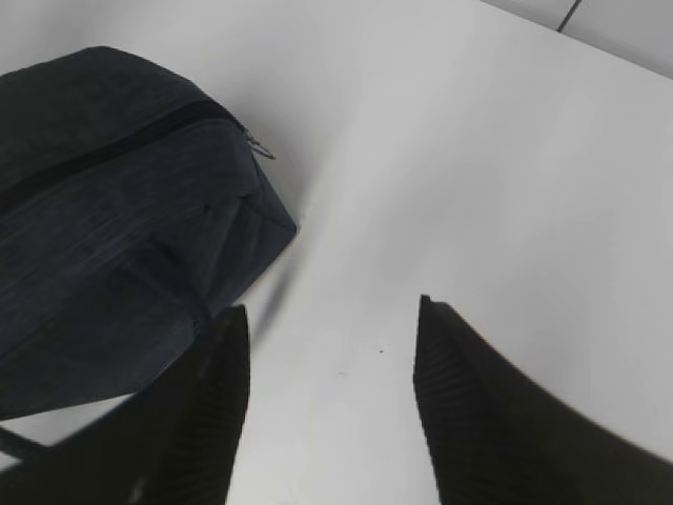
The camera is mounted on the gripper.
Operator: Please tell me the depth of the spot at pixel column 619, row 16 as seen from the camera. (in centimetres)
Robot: 40.0 cm, roughly.
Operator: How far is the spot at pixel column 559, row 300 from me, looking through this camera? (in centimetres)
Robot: Maybe 39.4 cm.
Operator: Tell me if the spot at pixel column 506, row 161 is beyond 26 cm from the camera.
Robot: Yes
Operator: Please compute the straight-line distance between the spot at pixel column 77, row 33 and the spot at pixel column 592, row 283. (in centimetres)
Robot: Roughly 47.4 cm.
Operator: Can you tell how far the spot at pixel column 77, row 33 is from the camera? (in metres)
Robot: About 0.452 m.
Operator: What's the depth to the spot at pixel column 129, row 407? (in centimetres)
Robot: Somewhere near 7.8 cm.
